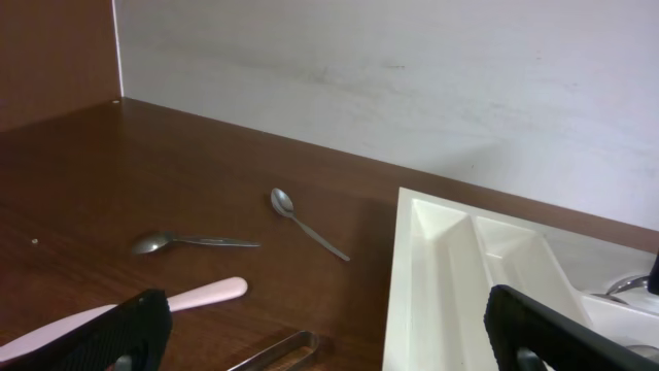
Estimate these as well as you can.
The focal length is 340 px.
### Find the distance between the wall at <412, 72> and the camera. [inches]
about 21.6 inches

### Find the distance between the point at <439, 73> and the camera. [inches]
about 21.3 inches

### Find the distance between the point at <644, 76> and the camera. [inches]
about 19.1 inches

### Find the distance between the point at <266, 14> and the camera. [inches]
about 22.0 inches

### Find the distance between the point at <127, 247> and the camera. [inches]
about 13.1 inches

